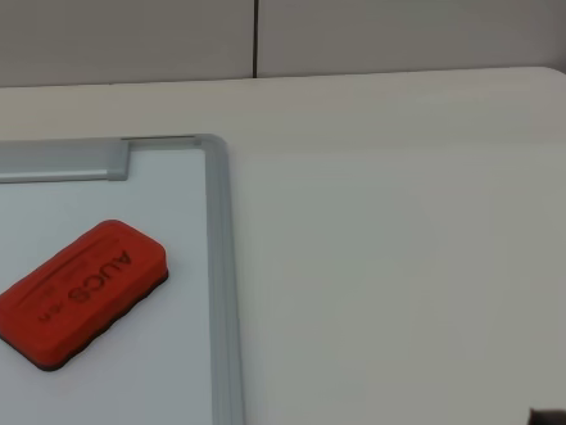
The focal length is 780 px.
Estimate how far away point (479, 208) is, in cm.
52.0
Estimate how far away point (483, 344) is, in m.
0.443
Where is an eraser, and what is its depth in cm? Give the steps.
Location: (80, 293)
Edge pixels: (11, 345), (151, 238)
Size in the image = sqrt((151 - 11)^2 + (345 - 238)^2) = 176 px
Physical size ≈ 10.5 cm
Depth = focal length * physical size / size in the image = 780 * 10.5 / 176 = 46.5 cm
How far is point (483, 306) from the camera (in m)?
0.463
